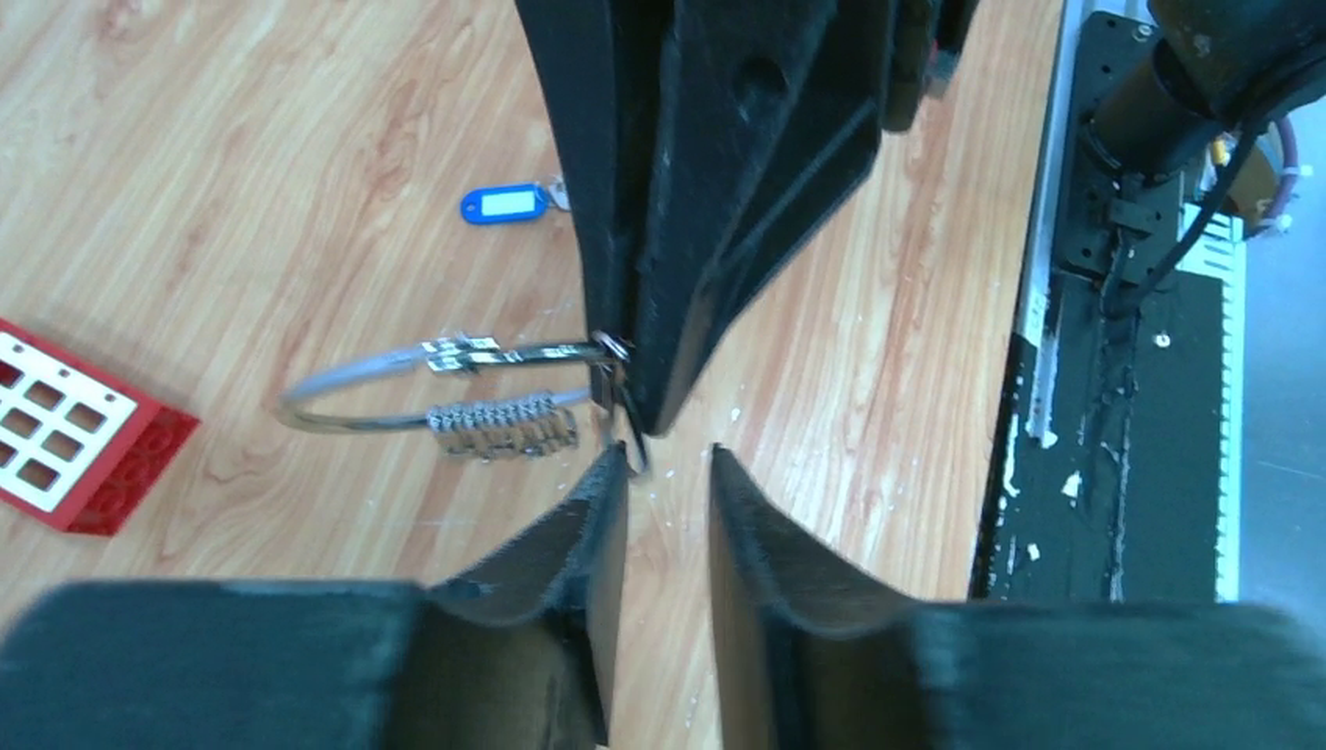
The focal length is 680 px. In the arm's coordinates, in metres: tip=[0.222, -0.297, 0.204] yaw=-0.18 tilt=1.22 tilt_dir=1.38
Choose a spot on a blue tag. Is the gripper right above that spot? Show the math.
Blue tag: pixel (504, 203)
Going straight down, the gripper lands at: (656, 545)
Gap right in the picture: about -0.087 m
Gap up in the picture: about 0.181 m
Picture right, in the arm's axes = (cos(yaw), sin(yaw)) = (cos(-0.18), sin(-0.18)) = (0.984, -0.179)
Picture up, in the arm's axes = (-sin(yaw), cos(yaw)) = (0.179, 0.984)
Move = gap right * picture right + gap up * picture up = -0.087 * (0.984, -0.179) + 0.181 * (0.179, 0.984) = (-0.053, 0.194) m
New position = tip + move = (0.222, -0.297) + (-0.053, 0.194) = (0.169, -0.103) m
Distance to move = sqrt((-0.053)^2 + 0.194^2) = 0.201 m
Lined up (within 0.02 m)? 0.201 >= 0.02, so no
